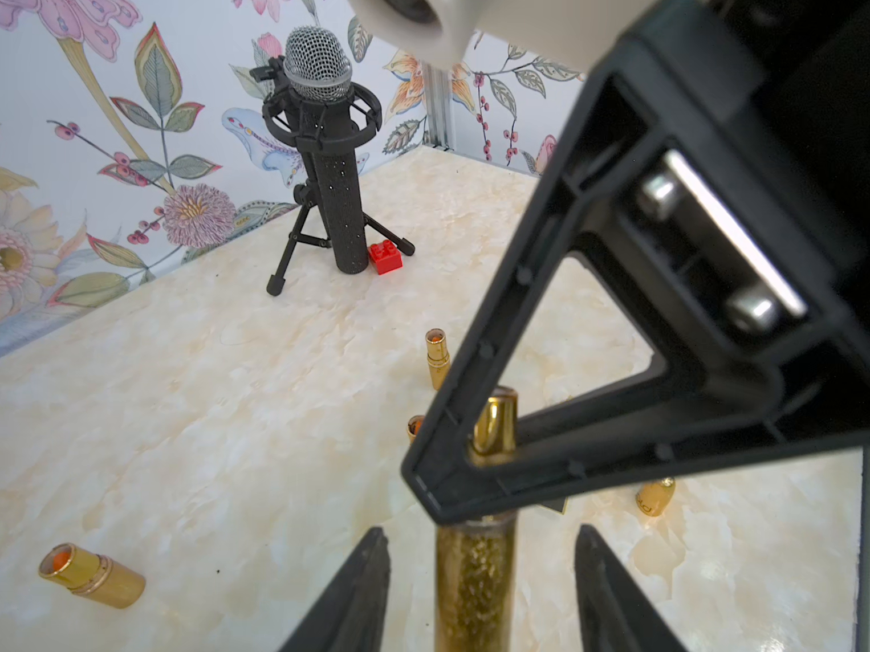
Lengthwise, the gold bullet-shaped lipstick cap at (98, 579) comes in at around 2 inches.
The z-distance from the camera to the gold bullet-shaped lipstick cap at (98, 579) is 9 inches.
